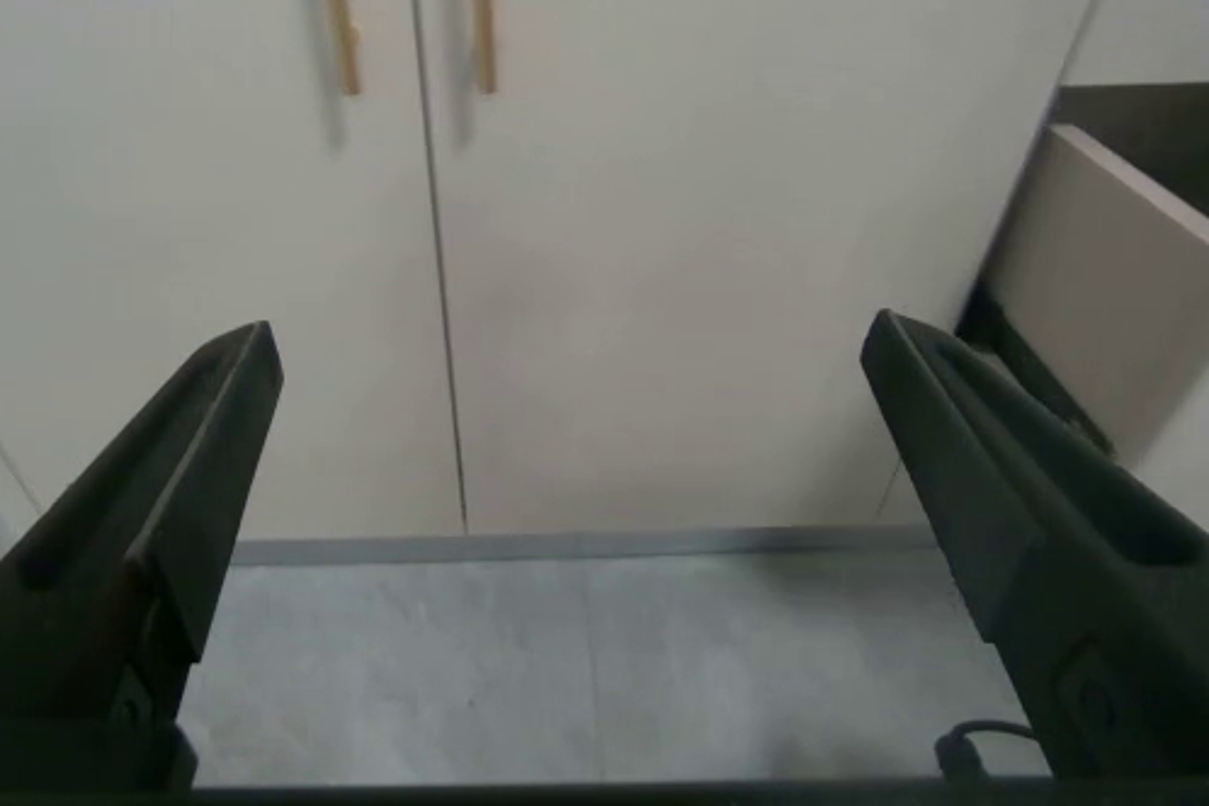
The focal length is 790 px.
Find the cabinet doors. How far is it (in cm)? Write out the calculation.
Position in the image: (712, 248)
Edge pixels: (443, 233), (991, 233)
Size in the image = 991 - 443 = 548 px
Actual size ~ 39.0 cm
Depth = focal length * actual size / size in the image = 790 * 39.0 / 548 = 56.2 cm
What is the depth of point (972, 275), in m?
0.58
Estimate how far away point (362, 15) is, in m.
0.45
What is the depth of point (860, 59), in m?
0.47
